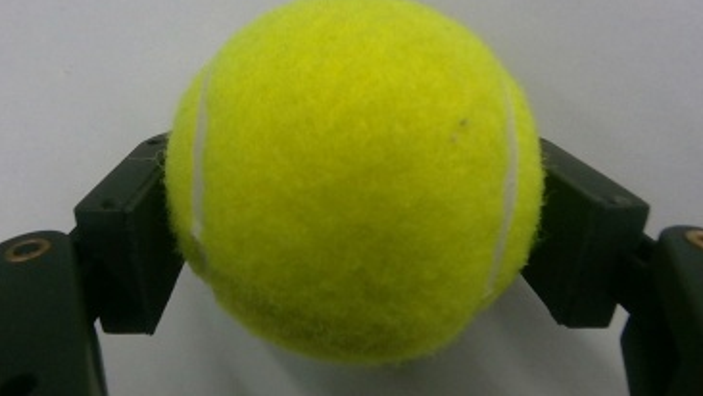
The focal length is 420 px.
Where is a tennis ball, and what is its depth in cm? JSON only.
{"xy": [354, 175], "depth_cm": 5.9}
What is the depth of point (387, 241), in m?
0.060
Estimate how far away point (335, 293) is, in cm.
6.2
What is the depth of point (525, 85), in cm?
12.0
